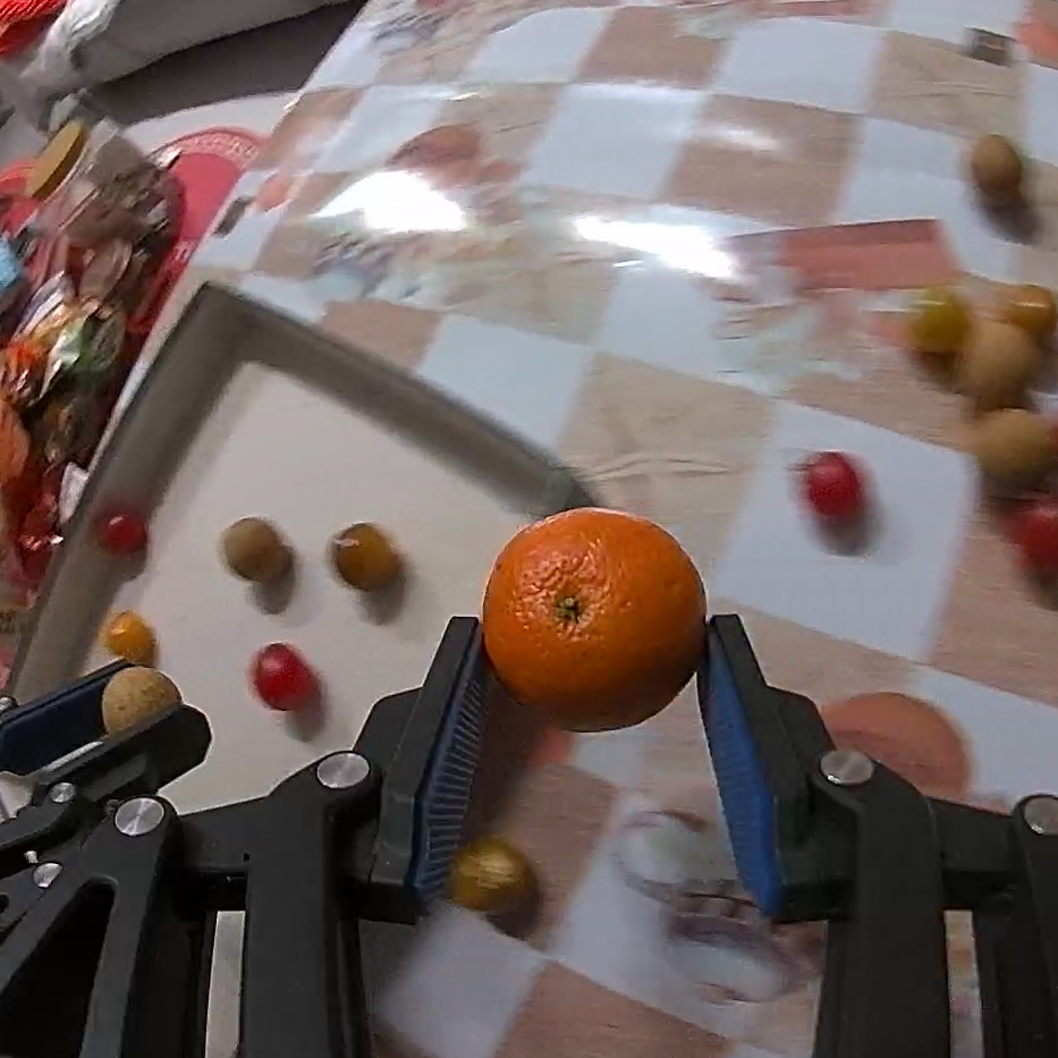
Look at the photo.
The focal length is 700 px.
the orange mandarin grip opening (inches): 1.5
distance between the checkered tablecloth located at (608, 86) and the orange mandarin located at (595, 615) (inches): 10.1
deeper of the yellow tomato and the orange mandarin: yellow tomato
